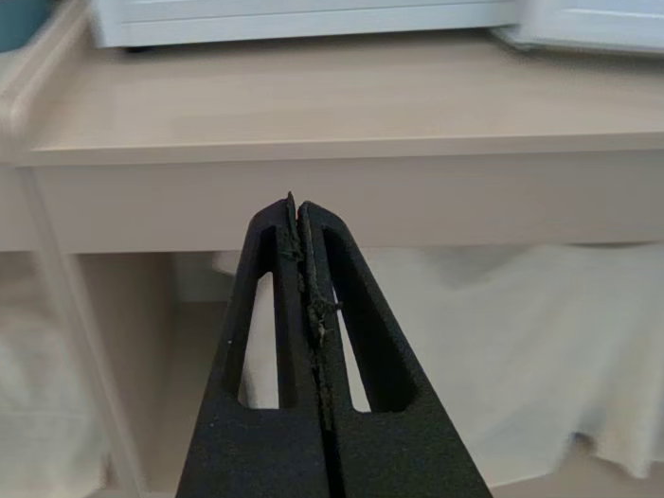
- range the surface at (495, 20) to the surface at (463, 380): 39 centimetres
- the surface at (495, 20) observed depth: 55 centimetres
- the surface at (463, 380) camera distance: 72 centimetres
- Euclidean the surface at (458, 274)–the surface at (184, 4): 38 centimetres
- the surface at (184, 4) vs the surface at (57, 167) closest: the surface at (57, 167)
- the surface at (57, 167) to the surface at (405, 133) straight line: 25 centimetres
